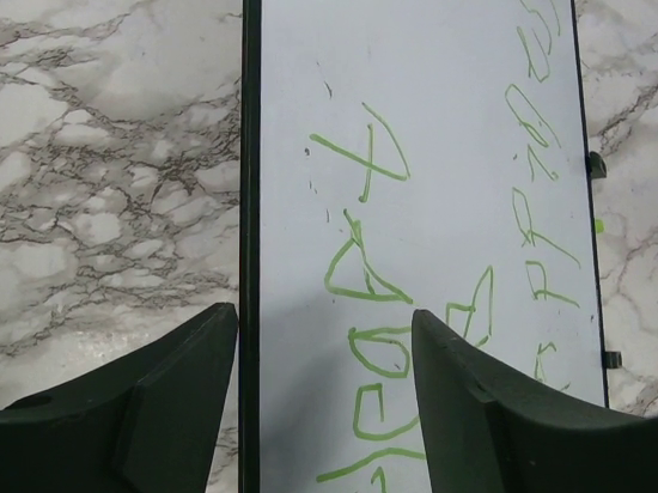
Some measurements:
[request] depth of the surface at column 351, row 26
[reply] 21.0 cm
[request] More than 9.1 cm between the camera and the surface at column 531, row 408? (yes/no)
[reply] no
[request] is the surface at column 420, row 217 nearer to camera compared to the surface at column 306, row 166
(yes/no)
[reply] no
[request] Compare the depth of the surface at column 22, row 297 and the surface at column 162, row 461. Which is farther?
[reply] the surface at column 22, row 297
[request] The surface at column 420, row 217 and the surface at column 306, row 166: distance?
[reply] 6.9 cm
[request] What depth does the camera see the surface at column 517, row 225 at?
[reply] 28.5 cm
